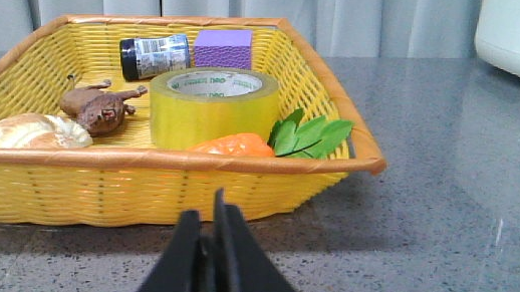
Input: left or right: which way does the shell go to reach the purple block at (221, 47)?
Output: right
Input: Which is it in the photo: is the purple block at (221, 47) to the left or to the right of the brown toy frog?
Output: right
Input: Moving the yellow tape roll horizontally to reach the shell: right or left?
Output: left
Input: Which horizontal side of the robot's hand does the yellow basket at (134, 182) occupy in the photo?
Output: left
Input: Hey, in this wrist-cam shot, is the shell down or up from the purple block at (221, 47)?
Output: down
Input: i need to know: does the shell go farther from the camera or closer to the camera when it's moved to the purple block at (221, 47)?
Output: farther
Input: Would the gripper fingertips overshoot the yellow basket at (134, 182) given a forward move of 6 cm? Yes or no?
Output: No
Input: In camera depth, does carrying the brown toy frog to the yellow basket at (134, 182) take it farther from the lens or closer to the lens?
Output: closer
